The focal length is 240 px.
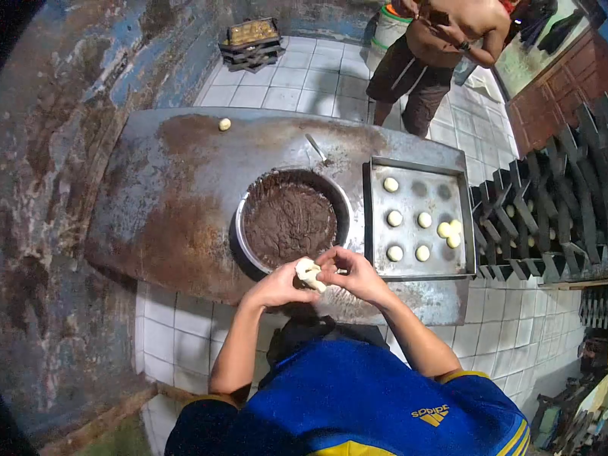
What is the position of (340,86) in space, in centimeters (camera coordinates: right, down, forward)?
(31.1, -132.4, 190.8)

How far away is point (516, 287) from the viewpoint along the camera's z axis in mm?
1497

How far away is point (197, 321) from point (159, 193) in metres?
0.951

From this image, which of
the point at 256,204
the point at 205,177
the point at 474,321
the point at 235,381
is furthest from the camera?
the point at 474,321

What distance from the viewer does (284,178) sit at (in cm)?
78.8

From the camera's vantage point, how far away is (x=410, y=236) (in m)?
0.817

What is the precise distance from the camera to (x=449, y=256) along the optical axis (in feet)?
2.648

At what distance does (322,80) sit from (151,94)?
1.515m

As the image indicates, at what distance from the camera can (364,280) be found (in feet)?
1.375

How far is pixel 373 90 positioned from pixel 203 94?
5.005 feet

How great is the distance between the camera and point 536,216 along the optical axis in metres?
0.590

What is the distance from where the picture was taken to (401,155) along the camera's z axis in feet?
2.908

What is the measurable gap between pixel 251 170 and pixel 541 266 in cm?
137.4

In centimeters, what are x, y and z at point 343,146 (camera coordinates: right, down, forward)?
(15.3, -32.6, 89.3)

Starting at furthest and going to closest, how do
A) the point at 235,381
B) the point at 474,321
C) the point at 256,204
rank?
the point at 474,321 > the point at 256,204 > the point at 235,381

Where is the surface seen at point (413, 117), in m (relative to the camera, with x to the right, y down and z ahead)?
(0.596, -0.625, 1.115)

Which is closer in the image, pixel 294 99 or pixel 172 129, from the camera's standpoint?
pixel 172 129

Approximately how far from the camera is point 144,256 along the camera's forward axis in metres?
0.770

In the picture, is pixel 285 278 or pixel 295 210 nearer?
pixel 285 278

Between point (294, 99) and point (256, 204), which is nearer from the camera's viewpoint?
point (256, 204)

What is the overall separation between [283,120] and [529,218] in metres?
1.120

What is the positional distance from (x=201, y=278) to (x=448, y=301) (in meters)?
0.929

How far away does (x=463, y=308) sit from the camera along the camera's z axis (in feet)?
2.517
